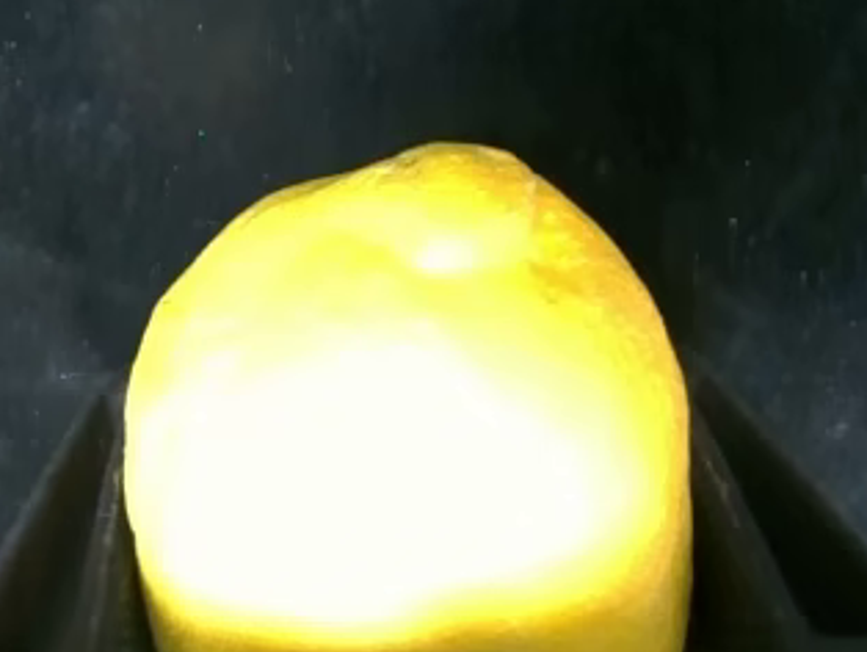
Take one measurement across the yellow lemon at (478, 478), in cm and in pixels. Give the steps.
Physical span ≈ 5.4 cm
Edge pixels: (135, 535), (685, 444)
Span in the image = √((685 − 135)² + (535 − 444)²) = 557 px
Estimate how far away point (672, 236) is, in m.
0.116
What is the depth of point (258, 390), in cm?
8.1
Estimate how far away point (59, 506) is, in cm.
9.3
